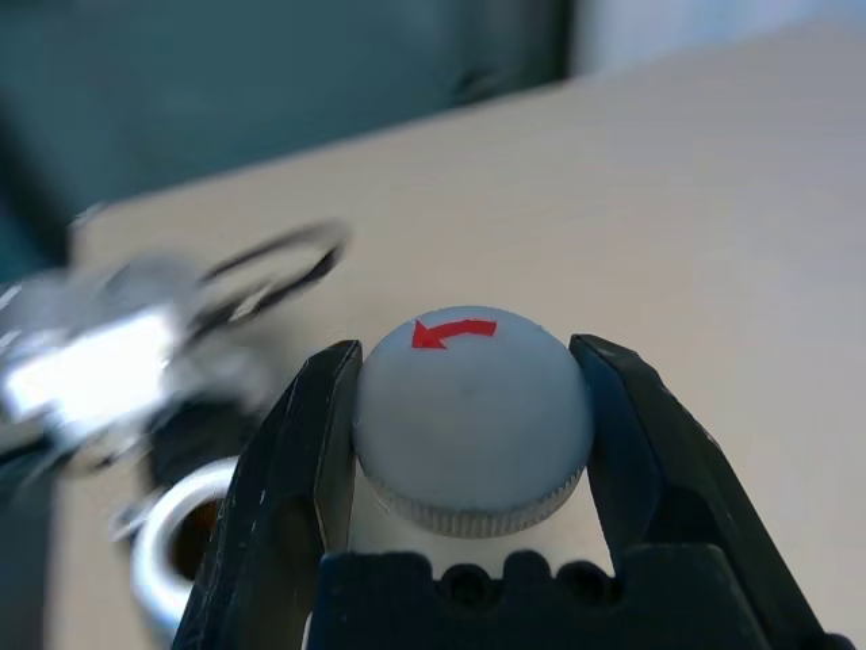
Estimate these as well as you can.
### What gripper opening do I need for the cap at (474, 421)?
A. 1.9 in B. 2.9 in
A.

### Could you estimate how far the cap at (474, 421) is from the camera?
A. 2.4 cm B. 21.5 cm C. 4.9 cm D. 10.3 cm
D.

